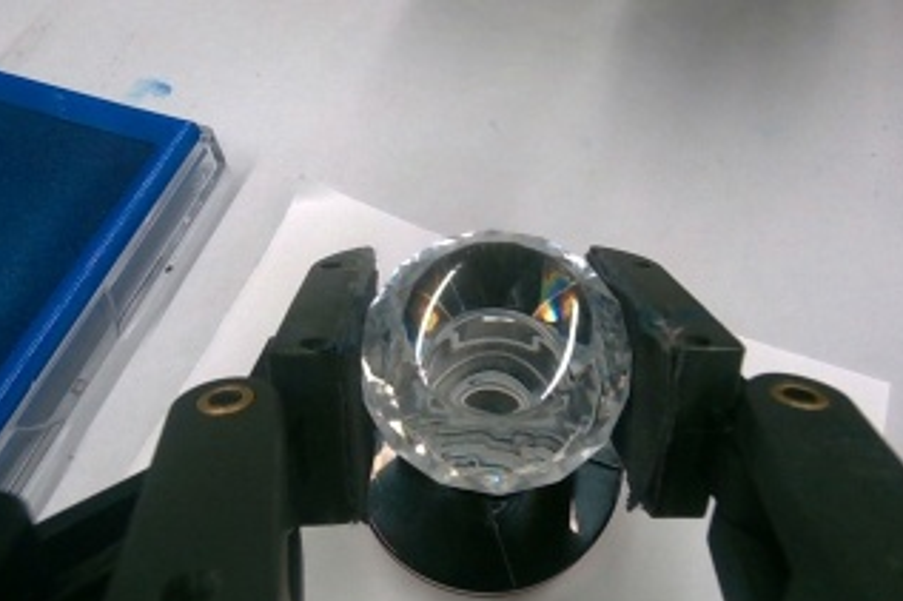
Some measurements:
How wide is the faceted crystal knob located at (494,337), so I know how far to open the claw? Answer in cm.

Close to 3.7 cm.

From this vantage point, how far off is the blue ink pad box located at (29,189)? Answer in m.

It's 0.151 m away.

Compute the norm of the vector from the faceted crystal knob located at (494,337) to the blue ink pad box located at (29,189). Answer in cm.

Just about 13.1 cm.

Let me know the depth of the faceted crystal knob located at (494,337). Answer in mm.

That's 89 mm.

